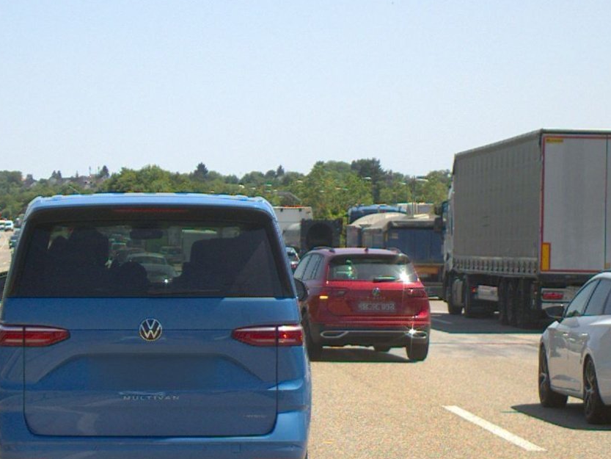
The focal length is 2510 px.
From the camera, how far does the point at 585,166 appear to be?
49.0m

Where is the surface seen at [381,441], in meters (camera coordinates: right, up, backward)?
(0.63, -1.74, -20.92)

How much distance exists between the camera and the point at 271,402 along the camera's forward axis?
14.0m

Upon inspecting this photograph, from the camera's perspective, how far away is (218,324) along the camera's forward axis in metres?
14.0

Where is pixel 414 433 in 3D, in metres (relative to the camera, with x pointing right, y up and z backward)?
(0.95, -1.75, -21.82)

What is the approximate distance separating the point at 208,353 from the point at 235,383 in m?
0.22

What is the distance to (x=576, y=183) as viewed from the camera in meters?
49.0

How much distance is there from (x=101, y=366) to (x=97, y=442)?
42cm

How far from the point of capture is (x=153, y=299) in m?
14.0

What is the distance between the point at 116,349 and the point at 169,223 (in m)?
0.76

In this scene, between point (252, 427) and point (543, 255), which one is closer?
point (252, 427)

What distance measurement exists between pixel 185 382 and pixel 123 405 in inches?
14.7

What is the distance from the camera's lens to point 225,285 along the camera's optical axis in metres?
14.1

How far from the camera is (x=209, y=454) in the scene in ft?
45.5

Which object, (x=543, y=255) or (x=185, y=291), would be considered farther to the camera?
(x=543, y=255)

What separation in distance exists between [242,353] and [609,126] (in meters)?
35.6

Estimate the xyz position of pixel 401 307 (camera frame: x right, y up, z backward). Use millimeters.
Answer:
(1361, -1099, -35816)

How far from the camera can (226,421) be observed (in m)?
14.0

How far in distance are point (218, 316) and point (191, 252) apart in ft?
1.28

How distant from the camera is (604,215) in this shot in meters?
49.0
